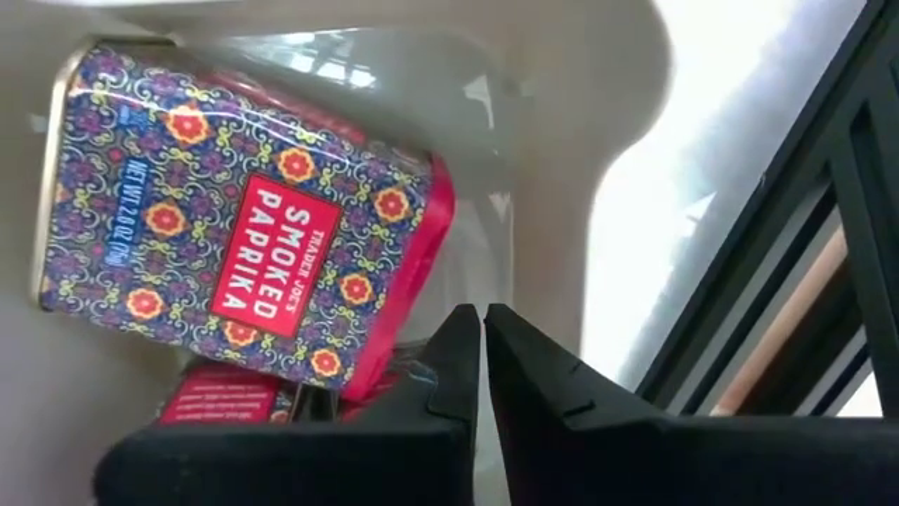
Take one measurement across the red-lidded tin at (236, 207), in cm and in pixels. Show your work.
True span ≈ 7.0 cm
Edge pixels: (194, 350), (271, 90)
Span in the image = √((271 - 194)² + (350 - 90)²) = 271 px
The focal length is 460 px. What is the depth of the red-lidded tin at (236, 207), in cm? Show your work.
Depth = focal length × true span / span in the image = 460 × 7.0 / 271 = 11.9 cm
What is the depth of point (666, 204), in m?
0.17
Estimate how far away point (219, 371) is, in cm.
13.4
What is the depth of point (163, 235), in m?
0.11
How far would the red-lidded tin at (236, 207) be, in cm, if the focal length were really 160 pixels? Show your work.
Depth = focal length × true span / span in the image = 160 × 7.0 / 271 = 4.1 cm
